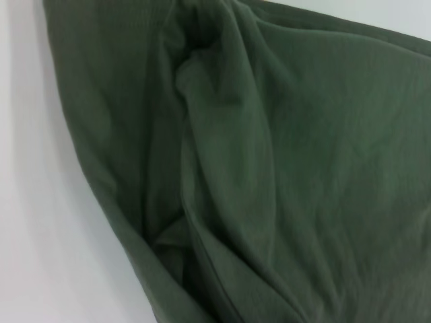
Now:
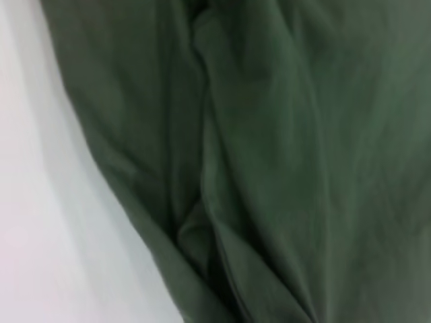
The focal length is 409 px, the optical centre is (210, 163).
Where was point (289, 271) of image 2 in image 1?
out of view
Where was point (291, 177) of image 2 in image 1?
out of view
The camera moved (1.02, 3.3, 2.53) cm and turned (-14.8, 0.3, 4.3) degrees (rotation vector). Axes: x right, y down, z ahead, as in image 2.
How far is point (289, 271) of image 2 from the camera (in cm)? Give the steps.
In image 1: out of view, so can't triangulate
Estimated depth ≈ 20.1 cm
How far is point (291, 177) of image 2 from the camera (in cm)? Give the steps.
In image 1: out of view, so can't triangulate
Estimated depth ≈ 20.3 cm
